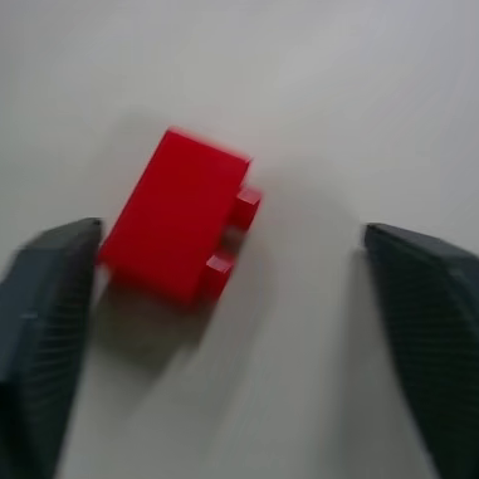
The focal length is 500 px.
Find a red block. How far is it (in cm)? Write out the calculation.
Position in the image: (161, 249)
Opposite edges: (153, 291), (213, 146)
Size in pixels = sqrt((213 - 153)^2 + (291 - 146)^2) = 157 px
Actual size: about 3.2 cm
Depth = focal length * actual size / size in pixels = 500 * 3.2 / 157 = 10.2 cm
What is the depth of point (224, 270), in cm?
9.5
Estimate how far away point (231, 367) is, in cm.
9.9
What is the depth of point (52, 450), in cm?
7.0
